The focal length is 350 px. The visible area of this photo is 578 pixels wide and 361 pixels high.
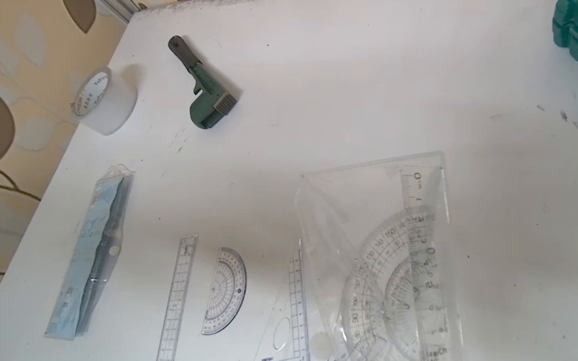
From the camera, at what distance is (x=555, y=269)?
22.4cm

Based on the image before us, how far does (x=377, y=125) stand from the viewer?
361mm

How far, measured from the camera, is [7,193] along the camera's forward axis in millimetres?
722

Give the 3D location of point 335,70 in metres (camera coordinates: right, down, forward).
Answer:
(0.059, -0.121, 0.427)

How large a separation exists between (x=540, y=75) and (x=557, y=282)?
17.0cm

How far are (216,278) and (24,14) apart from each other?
0.620 meters

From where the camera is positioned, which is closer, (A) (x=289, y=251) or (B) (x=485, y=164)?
(B) (x=485, y=164)

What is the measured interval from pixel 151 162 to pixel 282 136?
23.0 cm

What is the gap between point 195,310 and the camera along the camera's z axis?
397mm

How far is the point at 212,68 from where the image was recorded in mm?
568

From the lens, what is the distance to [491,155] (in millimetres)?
283

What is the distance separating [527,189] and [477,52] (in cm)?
14.3

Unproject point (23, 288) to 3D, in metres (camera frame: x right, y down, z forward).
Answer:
(-0.411, 0.163, 0.612)

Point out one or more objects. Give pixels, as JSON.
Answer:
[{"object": "pouch", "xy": [376, 261]}]

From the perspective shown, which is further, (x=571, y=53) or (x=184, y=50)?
(x=184, y=50)

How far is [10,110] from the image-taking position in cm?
72.1

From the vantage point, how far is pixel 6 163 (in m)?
0.719

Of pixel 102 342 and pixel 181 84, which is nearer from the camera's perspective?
pixel 102 342
